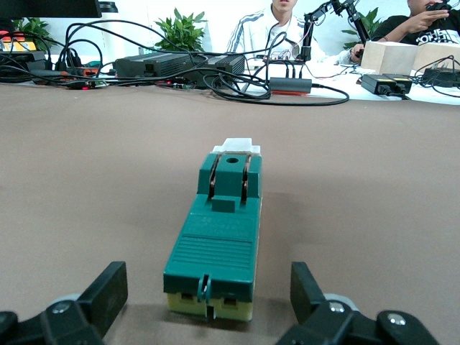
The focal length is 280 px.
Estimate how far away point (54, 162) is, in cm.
30.1
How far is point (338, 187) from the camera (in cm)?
26.1
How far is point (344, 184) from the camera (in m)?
0.27
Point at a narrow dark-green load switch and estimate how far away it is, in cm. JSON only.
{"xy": [210, 271], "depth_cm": 13.1}
